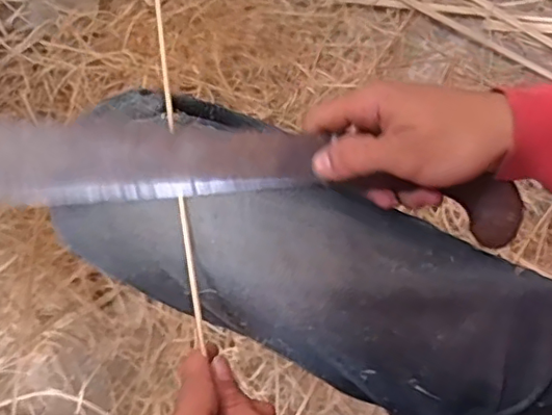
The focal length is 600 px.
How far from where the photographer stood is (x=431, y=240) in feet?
1.369

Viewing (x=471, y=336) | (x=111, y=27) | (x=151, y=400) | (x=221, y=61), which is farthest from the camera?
(x=111, y=27)

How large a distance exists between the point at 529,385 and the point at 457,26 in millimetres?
730

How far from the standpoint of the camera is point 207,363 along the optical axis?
0.348 metres

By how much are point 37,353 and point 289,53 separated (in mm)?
567

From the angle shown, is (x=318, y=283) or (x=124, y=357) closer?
(x=318, y=283)

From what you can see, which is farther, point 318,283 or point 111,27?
point 111,27

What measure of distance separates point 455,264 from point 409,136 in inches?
4.09

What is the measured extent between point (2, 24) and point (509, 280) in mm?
928

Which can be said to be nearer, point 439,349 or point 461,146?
point 461,146

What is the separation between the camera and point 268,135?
0.383 m

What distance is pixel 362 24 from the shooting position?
3.276ft

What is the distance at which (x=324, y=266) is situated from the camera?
0.379 m

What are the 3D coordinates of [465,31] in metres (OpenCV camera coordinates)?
(0.321, -0.298, 0.976)

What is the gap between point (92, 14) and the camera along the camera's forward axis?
0.998 meters

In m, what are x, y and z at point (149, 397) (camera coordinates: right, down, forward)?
(-0.157, 0.239, 0.806)

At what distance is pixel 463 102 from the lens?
0.360m

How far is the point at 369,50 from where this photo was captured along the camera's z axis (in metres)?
0.980

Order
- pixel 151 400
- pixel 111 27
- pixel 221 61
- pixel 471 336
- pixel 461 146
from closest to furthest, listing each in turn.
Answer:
pixel 461 146 → pixel 471 336 → pixel 151 400 → pixel 221 61 → pixel 111 27

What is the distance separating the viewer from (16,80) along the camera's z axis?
98.0cm

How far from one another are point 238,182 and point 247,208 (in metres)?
0.017

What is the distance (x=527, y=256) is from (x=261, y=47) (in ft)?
1.714

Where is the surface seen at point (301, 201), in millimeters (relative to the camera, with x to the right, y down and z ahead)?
(18, -5, 390)
